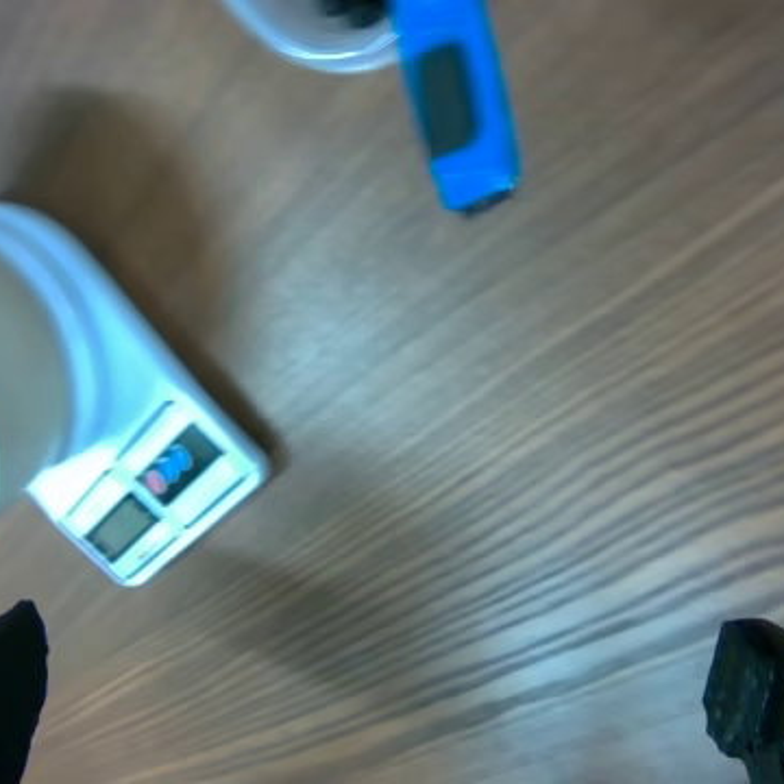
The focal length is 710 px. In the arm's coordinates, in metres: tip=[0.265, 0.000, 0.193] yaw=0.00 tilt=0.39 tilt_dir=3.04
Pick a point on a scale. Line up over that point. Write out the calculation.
Scale: at (157, 469)
Spot straight below the gripper: (597, 295)
Gap right in the picture ≈ -0.214 m
Gap up in the picture ≈ -0.115 m
Picture right, in the arm's axes = (cos(yaw), sin(yaw)) = (cos(0.00), sin(0.00)) = (1.000, 0.000)
Picture up, in the arm's axes = (-sin(yaw), cos(yaw)) = (0.000, 1.000)
Move = gap right × picture right + gap up × picture up = -0.214 × (1.000, 0.000) + (-0.115) × (0.000, 1.000) = (-0.214, -0.115) m
Goal = tip + move = (0.265, 0.000) + (-0.214, -0.115) = (0.051, -0.115) m
Length of the move = √((-0.214)² + (-0.115)²) = 0.243 m
Lined up to begin with (within 0.02 m)? 0.243 ≥ 0.02, so no
